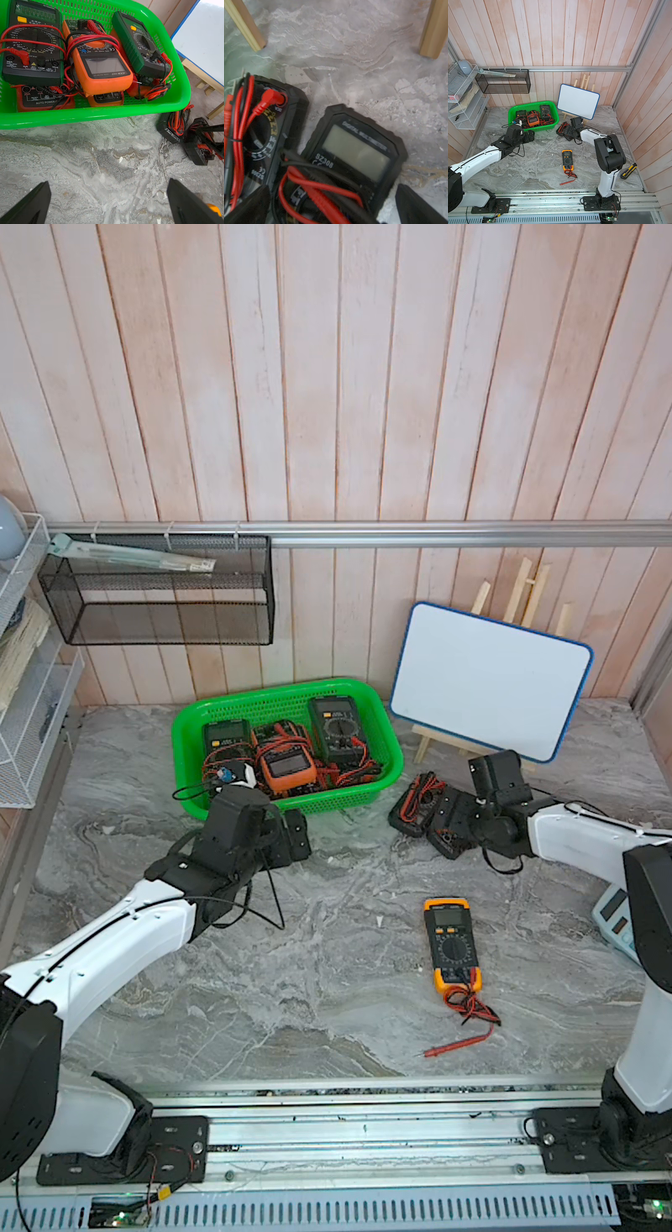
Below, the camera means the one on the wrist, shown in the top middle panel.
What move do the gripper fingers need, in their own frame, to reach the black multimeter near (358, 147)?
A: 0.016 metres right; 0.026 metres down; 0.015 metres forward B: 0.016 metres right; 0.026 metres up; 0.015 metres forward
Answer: B: 0.016 metres right; 0.026 metres up; 0.015 metres forward
